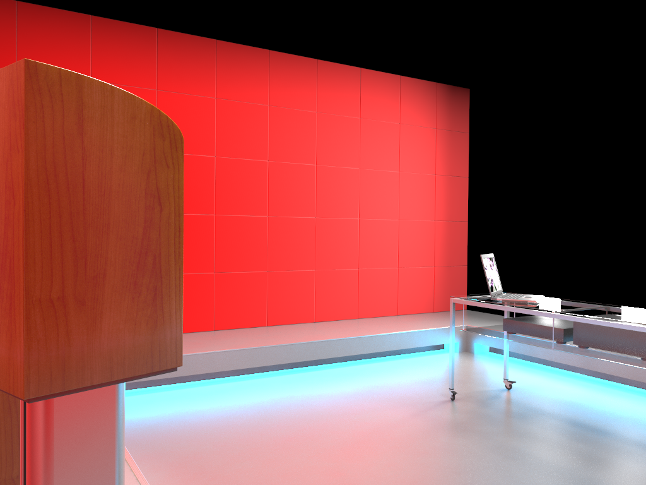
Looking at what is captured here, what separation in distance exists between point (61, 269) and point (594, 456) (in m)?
2.88

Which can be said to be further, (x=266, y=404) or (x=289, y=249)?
(x=289, y=249)

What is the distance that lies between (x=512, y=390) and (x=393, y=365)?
1.05m

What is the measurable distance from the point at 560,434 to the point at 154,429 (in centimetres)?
226

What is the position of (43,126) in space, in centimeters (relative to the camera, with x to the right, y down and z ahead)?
(-34, -14, 68)

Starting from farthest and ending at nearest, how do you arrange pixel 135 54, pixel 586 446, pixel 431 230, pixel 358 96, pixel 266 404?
1. pixel 431 230
2. pixel 358 96
3. pixel 135 54
4. pixel 266 404
5. pixel 586 446

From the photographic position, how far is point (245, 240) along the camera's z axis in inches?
195

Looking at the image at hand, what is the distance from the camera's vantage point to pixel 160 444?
289cm

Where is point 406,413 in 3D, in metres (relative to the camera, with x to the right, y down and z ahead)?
(0.51, 1.05, 3.43)

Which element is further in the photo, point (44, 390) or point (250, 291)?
point (250, 291)

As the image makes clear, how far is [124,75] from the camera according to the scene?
441 centimetres

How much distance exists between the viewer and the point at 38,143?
0.67m

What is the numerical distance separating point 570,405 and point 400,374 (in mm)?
1255

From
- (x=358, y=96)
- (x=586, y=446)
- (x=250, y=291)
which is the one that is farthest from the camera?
(x=358, y=96)

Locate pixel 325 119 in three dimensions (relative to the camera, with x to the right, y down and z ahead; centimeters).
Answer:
(3, -118, 536)

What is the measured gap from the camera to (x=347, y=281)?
552cm

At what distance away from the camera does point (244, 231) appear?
4954mm

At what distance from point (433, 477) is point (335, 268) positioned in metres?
3.05

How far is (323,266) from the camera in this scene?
5382mm

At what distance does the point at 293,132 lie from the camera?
5.19m

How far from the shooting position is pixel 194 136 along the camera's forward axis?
4.71m

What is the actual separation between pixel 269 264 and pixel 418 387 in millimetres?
1791

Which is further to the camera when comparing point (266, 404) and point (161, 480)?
point (266, 404)
